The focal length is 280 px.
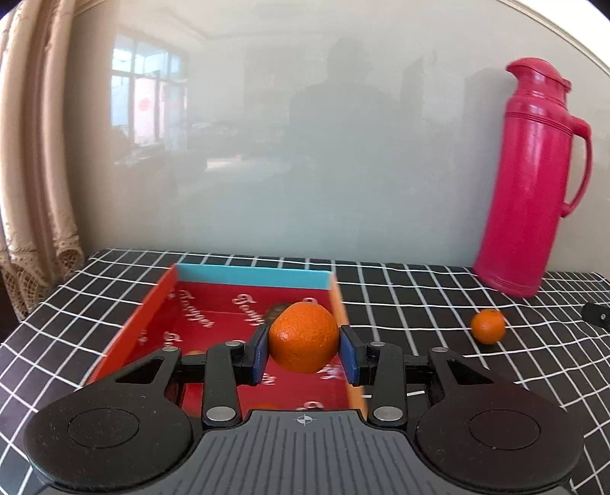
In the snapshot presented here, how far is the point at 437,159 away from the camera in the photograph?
1.316 feet

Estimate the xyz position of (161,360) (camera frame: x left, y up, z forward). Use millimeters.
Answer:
(49, -33, 84)

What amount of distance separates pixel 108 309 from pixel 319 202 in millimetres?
342

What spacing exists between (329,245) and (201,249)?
0.732ft

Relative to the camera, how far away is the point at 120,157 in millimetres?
413

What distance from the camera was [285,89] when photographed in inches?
14.55

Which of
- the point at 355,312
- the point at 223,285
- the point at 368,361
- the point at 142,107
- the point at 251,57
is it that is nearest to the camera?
the point at 368,361

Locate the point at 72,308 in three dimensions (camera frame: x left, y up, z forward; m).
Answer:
(0.296, -0.058, 0.270)

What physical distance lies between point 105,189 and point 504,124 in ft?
2.321

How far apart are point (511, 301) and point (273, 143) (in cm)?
43.7

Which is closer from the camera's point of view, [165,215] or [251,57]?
[251,57]

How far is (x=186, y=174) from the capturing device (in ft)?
1.407

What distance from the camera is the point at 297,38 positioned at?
331mm

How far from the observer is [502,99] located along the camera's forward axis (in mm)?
340

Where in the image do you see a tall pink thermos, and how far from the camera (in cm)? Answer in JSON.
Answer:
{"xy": [530, 179], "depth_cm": 30.1}

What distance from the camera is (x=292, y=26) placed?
0.322m

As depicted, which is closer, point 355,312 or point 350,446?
point 350,446

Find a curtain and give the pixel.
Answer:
(34, 160)

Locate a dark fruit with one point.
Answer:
(275,310)

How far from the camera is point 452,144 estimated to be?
38.7cm

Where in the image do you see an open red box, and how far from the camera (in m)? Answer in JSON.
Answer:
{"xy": [214, 316], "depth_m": 0.292}
